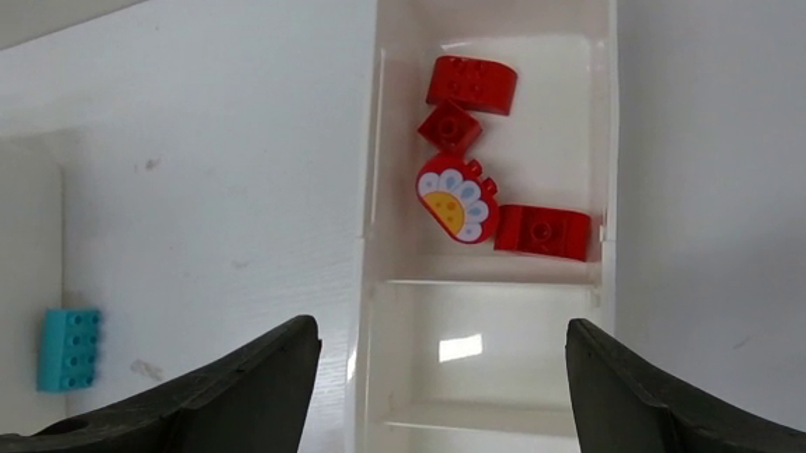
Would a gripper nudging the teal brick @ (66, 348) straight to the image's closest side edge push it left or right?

left

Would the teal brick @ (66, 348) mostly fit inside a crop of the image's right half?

no

